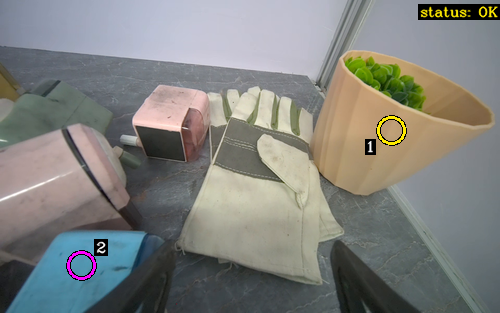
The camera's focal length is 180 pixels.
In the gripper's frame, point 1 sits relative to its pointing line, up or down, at 1.5 in up.
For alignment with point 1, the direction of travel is right.
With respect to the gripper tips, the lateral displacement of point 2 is 3.4 in left.
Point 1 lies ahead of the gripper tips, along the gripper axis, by 3.2 in.
